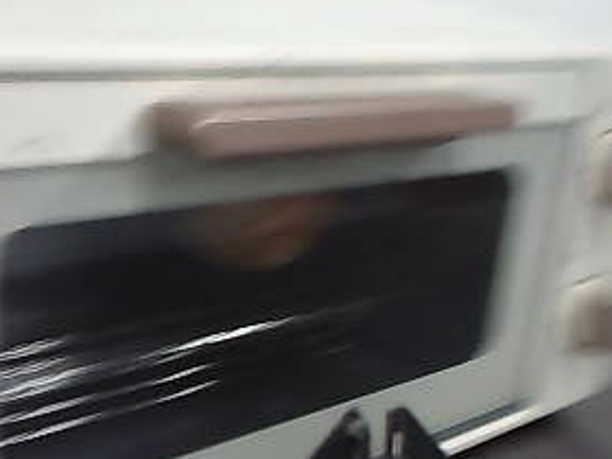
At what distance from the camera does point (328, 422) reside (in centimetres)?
38.0

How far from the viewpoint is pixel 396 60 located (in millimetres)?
325

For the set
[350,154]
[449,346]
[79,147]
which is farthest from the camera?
[449,346]

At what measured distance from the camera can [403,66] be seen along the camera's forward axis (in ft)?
1.07

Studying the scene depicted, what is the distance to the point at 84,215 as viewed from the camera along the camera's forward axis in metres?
0.28

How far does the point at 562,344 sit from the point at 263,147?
0.25 meters

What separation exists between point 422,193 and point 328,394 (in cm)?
8.4

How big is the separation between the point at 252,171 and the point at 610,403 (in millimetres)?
341

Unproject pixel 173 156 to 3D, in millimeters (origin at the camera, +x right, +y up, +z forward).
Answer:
(-37, 21, 284)

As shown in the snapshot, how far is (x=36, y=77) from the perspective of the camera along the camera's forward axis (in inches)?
9.86

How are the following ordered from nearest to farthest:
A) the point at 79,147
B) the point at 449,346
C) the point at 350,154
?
the point at 79,147 < the point at 350,154 < the point at 449,346

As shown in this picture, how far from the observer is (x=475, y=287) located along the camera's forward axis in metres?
0.41

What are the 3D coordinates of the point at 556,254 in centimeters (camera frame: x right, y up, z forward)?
(11.2, -1.1, 44.0)

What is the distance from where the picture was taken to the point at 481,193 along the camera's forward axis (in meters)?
0.39

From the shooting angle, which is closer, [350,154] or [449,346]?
[350,154]

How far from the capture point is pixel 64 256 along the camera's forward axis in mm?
278

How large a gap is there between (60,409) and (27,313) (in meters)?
0.04

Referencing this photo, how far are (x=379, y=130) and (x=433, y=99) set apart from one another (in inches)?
1.44

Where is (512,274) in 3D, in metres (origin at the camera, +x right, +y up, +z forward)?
(0.090, -0.020, 0.426)

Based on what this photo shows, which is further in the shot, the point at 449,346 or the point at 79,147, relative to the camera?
the point at 449,346

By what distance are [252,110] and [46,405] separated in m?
0.10

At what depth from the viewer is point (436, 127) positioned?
30.8 centimetres
